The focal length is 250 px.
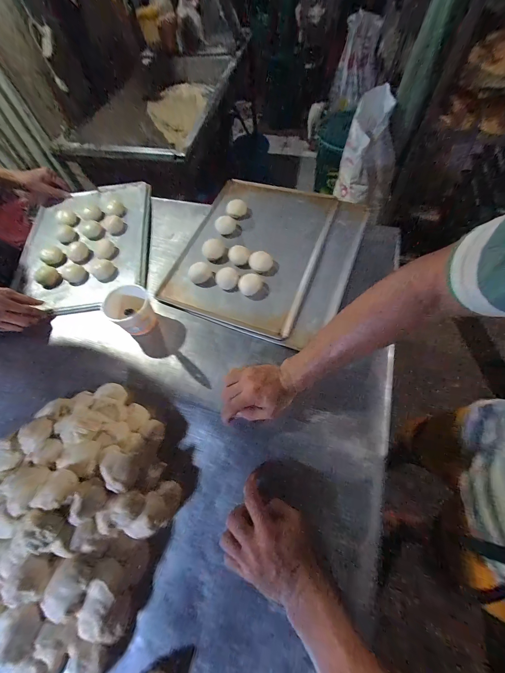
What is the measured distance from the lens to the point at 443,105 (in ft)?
2.673

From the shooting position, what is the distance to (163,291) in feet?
1.966

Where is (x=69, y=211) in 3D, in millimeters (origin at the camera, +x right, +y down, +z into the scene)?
(-518, -354, 706)

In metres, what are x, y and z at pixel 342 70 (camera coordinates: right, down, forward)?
(0.715, -2.114, 1.982)

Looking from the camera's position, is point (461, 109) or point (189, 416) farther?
point (461, 109)

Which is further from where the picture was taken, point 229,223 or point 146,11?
point 146,11

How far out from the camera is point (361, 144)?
3.272 ft

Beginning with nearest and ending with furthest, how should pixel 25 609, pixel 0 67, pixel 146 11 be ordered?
pixel 25 609
pixel 0 67
pixel 146 11

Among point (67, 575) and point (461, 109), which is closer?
point (67, 575)

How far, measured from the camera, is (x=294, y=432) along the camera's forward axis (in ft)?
1.410

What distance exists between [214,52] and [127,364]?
5.959 ft

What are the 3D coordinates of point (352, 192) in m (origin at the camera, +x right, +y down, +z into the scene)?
(0.489, -0.705, 1.218)

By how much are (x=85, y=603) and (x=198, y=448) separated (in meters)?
0.217

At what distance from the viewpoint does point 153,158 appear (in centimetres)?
107.6

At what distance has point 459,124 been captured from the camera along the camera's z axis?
885 millimetres

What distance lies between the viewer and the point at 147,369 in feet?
1.679

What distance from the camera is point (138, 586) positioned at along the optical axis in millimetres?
349

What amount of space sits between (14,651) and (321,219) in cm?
88.2

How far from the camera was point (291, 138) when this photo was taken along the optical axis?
6.966 ft

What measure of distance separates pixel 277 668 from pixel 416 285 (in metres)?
0.508

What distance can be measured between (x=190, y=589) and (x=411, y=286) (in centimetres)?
51.6

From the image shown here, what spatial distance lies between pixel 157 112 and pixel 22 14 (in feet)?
2.279

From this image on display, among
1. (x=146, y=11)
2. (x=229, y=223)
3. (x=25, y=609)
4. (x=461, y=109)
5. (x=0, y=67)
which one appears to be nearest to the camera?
(x=25, y=609)
